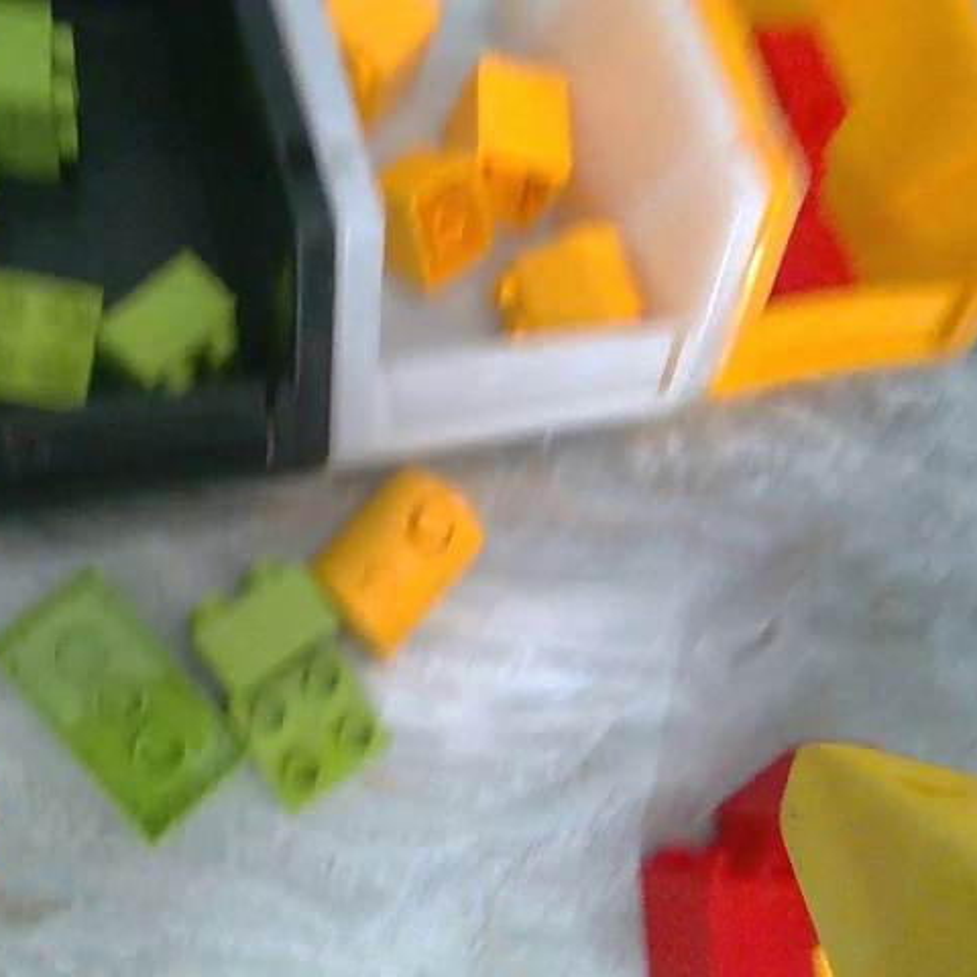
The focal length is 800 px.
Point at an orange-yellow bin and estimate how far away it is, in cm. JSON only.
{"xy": [851, 326], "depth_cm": 25.6}
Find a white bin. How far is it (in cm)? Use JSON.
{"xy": [528, 377], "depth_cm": 22.0}
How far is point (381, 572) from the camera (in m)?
0.20
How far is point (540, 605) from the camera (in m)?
0.25
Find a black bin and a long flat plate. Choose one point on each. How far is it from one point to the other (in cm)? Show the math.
Black bin: at (80, 458), depth ≈ 18.6 cm
Long flat plate: at (110, 699), depth ≈ 19.8 cm
Gap across the image ≈ 5.9 cm
Depth gap = 19.8 − 18.6 = 1.2 cm
Straight-line distance = √(gap across the image² + depth gap²) = √(5.9² + 1.2²) = 6.0 cm
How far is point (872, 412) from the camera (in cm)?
30.5
